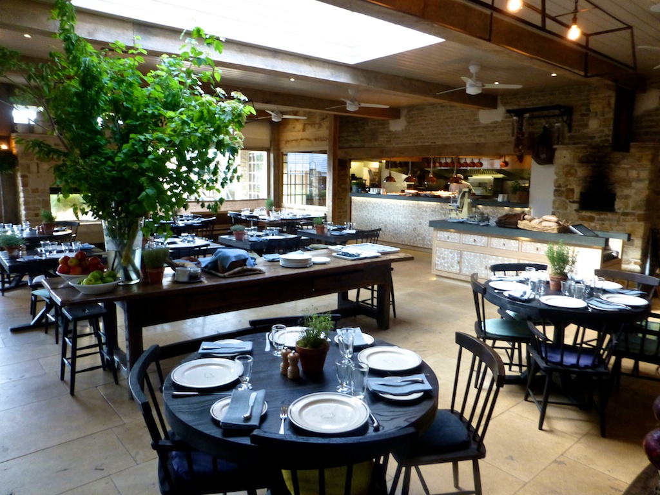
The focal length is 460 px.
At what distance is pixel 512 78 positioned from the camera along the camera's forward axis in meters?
8.01

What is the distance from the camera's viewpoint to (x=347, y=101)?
8578 mm

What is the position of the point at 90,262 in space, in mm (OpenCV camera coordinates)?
(-1803, 114, 3486)

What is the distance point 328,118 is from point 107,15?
24.8 ft

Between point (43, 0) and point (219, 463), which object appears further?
point (43, 0)

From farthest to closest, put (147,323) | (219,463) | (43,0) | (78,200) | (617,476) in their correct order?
(78,200) > (43,0) > (147,323) > (617,476) > (219,463)

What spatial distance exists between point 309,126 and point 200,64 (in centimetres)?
1025

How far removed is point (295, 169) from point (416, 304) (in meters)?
8.58

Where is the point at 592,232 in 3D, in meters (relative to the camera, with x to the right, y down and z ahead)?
(3.62, -0.21, 6.38)

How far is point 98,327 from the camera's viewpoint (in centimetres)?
404

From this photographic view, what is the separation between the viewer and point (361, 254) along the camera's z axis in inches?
190

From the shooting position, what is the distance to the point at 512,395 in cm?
377

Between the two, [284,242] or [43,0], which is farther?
[284,242]

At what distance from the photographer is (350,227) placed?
7.88 metres

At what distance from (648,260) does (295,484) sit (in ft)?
26.2

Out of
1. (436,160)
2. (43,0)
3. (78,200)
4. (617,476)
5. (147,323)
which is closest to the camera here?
(617,476)

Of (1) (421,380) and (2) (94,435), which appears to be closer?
(1) (421,380)

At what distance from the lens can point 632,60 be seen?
6.81m

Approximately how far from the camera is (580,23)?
5.45 metres

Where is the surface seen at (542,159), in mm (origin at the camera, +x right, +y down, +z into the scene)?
(3978, -1648, 8672)

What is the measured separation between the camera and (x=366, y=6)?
393 centimetres

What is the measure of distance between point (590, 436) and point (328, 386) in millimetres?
2212

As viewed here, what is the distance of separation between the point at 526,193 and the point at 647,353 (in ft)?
21.0
